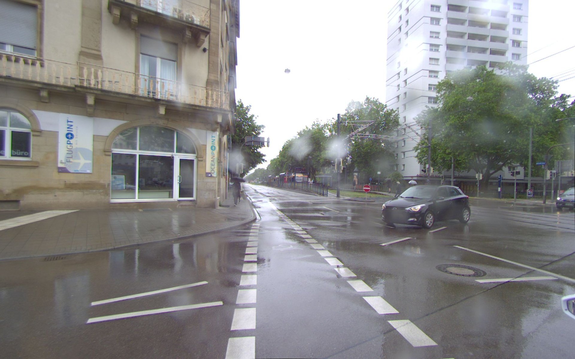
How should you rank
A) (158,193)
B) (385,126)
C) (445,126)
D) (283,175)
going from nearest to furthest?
(158,193) → (445,126) → (283,175) → (385,126)

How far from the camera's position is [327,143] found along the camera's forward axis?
251 feet

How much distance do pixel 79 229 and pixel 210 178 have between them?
5.78 meters

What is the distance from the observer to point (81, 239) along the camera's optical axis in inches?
470

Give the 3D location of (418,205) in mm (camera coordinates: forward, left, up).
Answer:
(10655, -4647, -848)

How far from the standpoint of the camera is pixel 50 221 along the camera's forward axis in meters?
11.4

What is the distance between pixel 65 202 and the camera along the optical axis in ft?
38.1

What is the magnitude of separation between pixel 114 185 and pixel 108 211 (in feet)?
3.84

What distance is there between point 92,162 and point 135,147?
5.79ft

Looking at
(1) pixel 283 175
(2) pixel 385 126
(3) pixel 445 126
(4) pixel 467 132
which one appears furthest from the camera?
(2) pixel 385 126

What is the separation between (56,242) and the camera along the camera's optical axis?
11429mm

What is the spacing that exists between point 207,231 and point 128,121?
707 cm

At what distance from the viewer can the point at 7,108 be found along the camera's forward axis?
1078cm

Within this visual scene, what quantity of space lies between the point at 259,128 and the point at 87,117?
34.5 m

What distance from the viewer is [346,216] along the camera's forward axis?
24223 mm

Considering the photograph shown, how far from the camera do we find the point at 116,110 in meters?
12.5

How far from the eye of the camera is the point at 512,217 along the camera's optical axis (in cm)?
1261

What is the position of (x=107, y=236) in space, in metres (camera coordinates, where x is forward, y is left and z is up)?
(12.57, 7.75, -2.26)

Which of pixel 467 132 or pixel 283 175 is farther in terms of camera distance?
pixel 283 175

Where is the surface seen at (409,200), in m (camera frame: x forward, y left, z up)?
(10.59, -4.31, -0.65)

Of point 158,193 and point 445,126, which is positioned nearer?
point 158,193

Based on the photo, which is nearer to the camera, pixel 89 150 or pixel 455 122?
pixel 89 150

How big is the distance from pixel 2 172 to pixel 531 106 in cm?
5473
